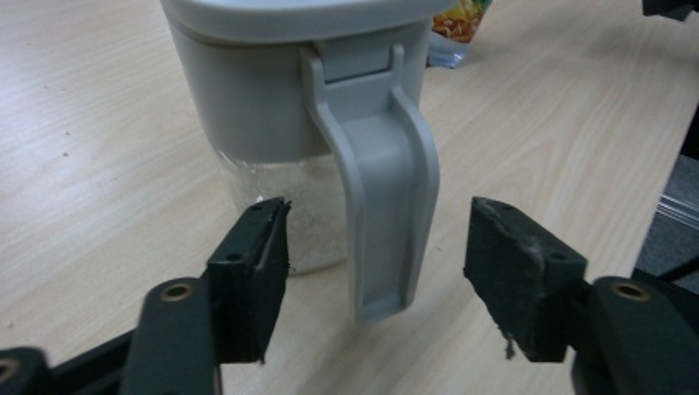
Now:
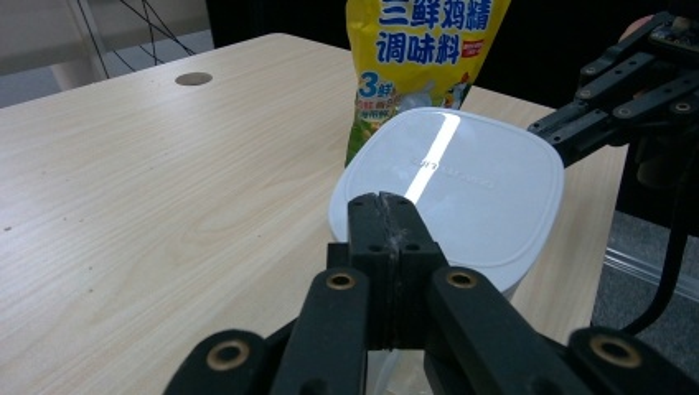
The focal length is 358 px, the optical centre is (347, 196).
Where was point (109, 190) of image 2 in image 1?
[97, 62]
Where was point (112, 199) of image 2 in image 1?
[99, 72]
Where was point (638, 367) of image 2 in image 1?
on the gripper
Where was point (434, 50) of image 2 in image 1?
out of view
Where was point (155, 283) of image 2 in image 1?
[136, 151]
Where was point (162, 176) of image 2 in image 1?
[156, 52]
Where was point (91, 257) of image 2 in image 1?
[70, 124]
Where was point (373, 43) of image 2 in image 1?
out of view
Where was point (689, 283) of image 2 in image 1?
out of view
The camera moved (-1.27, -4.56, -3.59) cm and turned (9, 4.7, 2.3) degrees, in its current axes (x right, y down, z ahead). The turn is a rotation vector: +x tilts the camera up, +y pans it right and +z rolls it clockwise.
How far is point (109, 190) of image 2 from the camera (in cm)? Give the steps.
Same point in image 1: (97, 62)
Lens distortion: small
With the camera's turn undone = (97, 62) rotated by (-9, -4.7, -2.3) degrees = (59, 127)
Disparity in y = 127 - 190 = -63 px
Pixels from centre = 127 - 196 = -69 px
Depth = (focal length · move down - pixels from centre · move ahead) / disparity = (358 · (-4.56) - (-69) · (-3.59)) / (-63) = (-1632.48 - 247.71) / (-63) = -1880.19 / (-63) = 29.8 cm
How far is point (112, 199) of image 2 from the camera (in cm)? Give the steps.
Same point in image 1: (99, 72)
Lens distortion: small
With the camera's turn undone = (99, 72) rotated by (-9, -4.7, -2.3) degrees = (60, 137)
Disparity in y = 137 - 199 = -62 px
Pixels from centre = 137 - 196 = -59 px
Depth = (focal length · move down - pixels from centre · move ahead) / disparity = (358 · (-4.56) - (-59) · (-3.59)) / (-62) = (-1632.48 - 211.81) / (-62) = -1844.29 / (-62) = 29.7 cm
